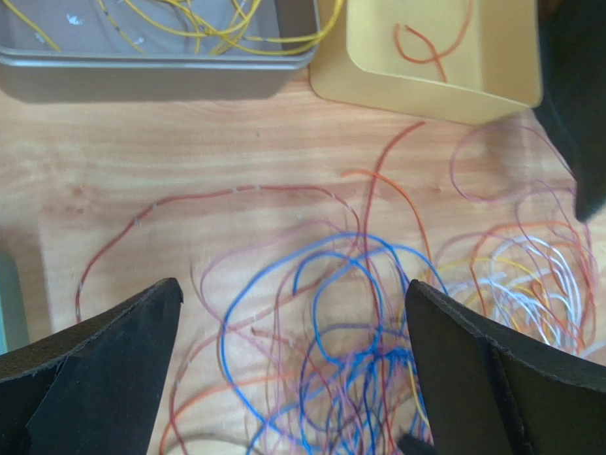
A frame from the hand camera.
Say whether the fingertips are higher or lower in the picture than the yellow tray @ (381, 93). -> Lower
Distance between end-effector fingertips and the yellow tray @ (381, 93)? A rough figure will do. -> Approximately 21 cm
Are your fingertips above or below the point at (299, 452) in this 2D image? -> Above
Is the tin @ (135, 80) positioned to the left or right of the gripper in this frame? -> Left
